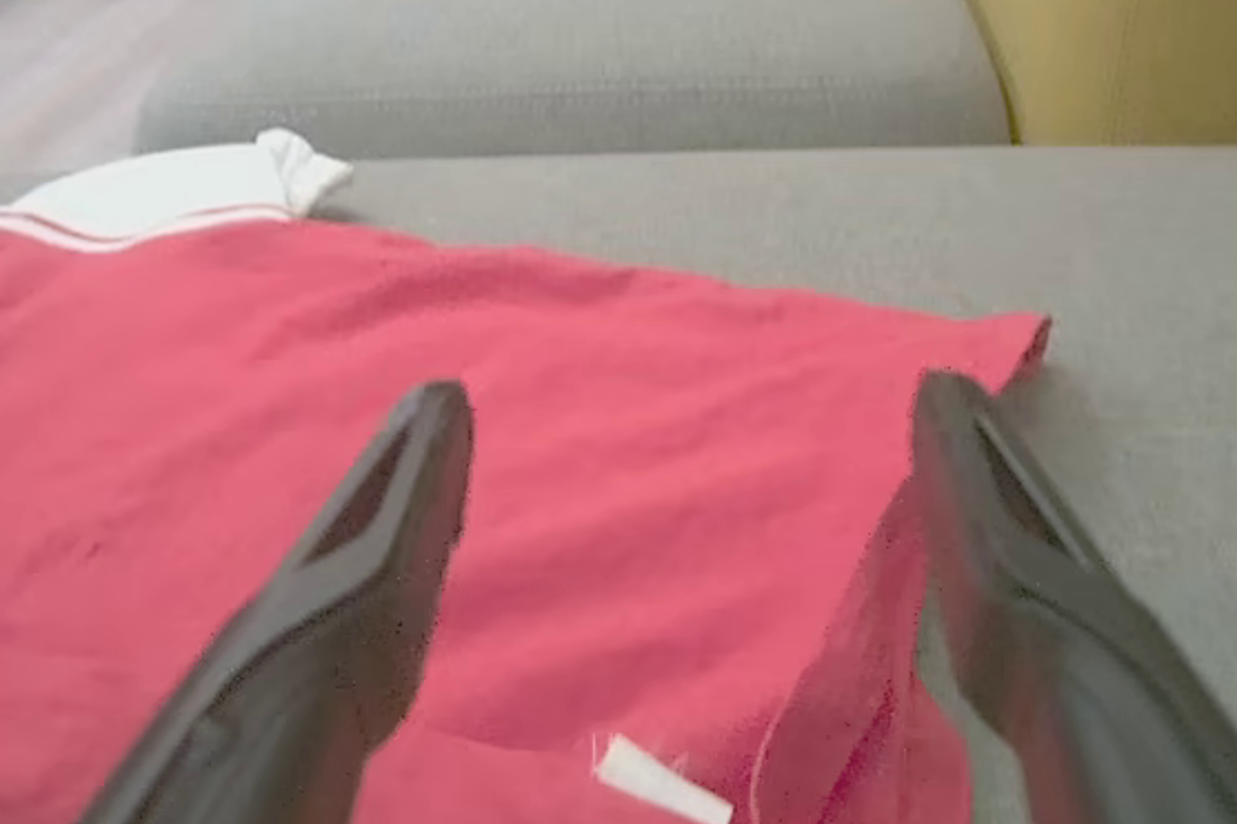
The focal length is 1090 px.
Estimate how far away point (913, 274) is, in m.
0.374
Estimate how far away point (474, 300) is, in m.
0.359
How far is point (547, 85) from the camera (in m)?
0.652
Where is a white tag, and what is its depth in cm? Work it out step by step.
Location: (629, 765)
Edges: (603, 755), (730, 819)
Apparent span = √((730 − 603)² + (819 − 755)²) = 142 px
Actual span ≈ 2.6 cm
Depth = focal length × actual span ÷ apparent span = 1090 × 2.6 ÷ 142 = 20.0 cm
